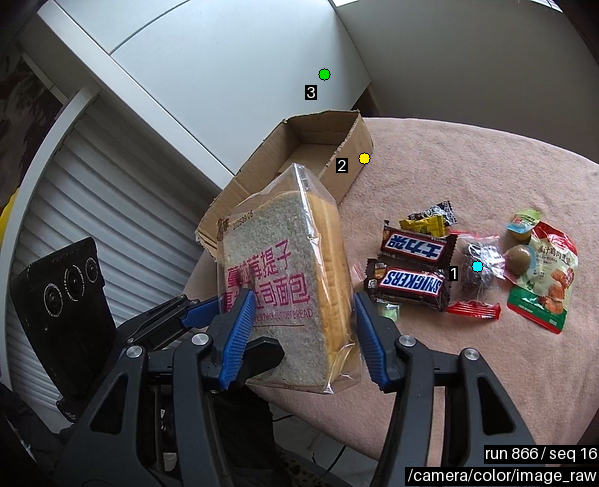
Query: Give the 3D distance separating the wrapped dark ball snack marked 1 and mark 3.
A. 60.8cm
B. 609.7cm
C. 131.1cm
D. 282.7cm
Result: A
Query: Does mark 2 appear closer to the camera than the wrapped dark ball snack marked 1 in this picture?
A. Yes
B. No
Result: B
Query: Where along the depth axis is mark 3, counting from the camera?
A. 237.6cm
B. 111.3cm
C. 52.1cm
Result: C
